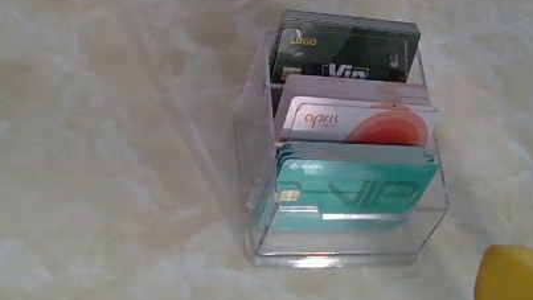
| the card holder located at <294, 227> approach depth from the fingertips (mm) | 158 |
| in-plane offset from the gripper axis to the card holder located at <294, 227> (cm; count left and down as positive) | (-4.4, 13.2) |
